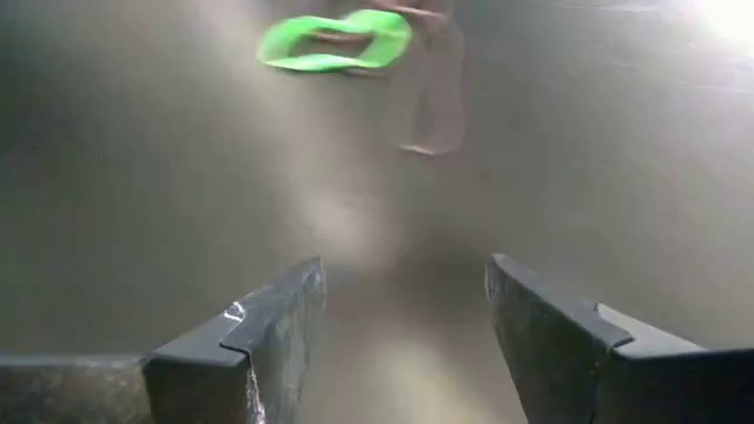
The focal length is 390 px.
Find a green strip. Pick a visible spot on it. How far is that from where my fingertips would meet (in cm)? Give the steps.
Where the fingertips would meet: at (414, 278), depth ≈ 10.9 cm
Green strip: at (383, 24), depth ≈ 21.8 cm
Forward = object depth − fingertip depth = 21.8 − 10.9 = 10.9 cm
Right of the fingertips ≈ -0.7 cm
Down from the fingertips ≈ -12.5 cm
Straight-line distance = √(forward² + right² + down²) = √(10.9² + (-0.7)² + (-12.5)²) = 16.6 cm
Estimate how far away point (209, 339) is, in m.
0.062
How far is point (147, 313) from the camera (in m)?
0.218
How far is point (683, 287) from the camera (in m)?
0.185
